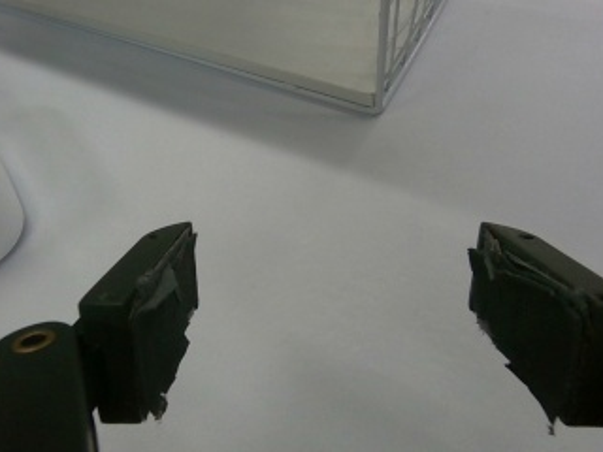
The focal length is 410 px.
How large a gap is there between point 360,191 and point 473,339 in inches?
3.47

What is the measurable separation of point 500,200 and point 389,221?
0.055m

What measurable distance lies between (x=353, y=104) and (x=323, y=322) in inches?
5.06

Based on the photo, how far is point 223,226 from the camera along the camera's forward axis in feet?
0.697

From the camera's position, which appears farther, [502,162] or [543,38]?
[543,38]

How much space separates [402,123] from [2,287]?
0.233m

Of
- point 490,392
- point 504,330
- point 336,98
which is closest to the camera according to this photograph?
point 504,330

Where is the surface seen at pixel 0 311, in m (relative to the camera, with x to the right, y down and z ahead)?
(-0.153, 0.044, 0.205)

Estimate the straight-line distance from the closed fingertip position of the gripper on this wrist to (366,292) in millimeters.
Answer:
80

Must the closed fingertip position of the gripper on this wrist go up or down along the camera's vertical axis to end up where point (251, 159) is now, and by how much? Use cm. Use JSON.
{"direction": "up", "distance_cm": 4.6}

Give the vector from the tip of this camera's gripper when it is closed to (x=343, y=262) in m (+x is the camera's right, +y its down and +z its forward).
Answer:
(0.012, 0.009, 0.082)

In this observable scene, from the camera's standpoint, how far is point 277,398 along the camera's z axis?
16.9 centimetres

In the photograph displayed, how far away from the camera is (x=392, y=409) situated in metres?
0.161

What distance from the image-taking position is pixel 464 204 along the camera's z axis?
0.662 feet

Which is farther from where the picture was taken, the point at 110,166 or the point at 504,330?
the point at 110,166

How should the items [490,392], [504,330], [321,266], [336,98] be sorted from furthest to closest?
[336,98] > [321,266] > [490,392] > [504,330]

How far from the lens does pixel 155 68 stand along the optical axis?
0.926 ft

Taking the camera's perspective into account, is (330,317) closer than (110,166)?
Yes

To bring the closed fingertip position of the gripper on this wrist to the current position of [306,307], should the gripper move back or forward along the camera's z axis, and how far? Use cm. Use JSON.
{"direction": "forward", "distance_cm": 7.3}

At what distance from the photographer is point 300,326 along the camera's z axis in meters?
0.182

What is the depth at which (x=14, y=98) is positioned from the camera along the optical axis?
0.287 meters

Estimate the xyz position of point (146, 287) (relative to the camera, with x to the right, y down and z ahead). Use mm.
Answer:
(-29, 11, 75)

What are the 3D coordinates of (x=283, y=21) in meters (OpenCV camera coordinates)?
(-0.012, -0.136, 0.271)

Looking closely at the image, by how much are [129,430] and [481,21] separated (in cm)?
30.5

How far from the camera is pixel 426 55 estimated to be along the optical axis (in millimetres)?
255

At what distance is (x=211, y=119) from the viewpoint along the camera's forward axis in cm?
25.1

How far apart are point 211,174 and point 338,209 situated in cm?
7.5
